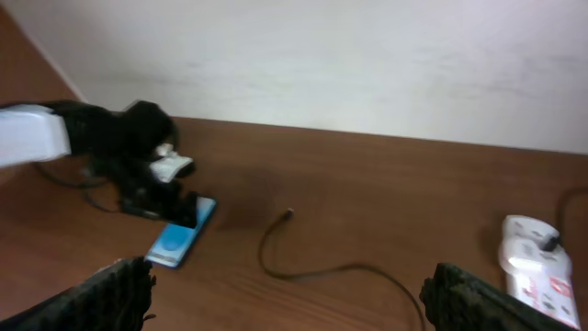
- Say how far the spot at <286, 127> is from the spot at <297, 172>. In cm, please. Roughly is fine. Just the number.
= 16
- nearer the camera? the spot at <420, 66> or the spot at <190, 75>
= spot at <420, 66>
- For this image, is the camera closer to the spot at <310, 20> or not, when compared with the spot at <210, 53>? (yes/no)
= Yes.
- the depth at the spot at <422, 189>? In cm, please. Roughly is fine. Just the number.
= 56
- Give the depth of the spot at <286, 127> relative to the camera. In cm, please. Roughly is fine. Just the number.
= 76
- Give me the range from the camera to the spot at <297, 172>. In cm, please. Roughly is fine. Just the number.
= 65
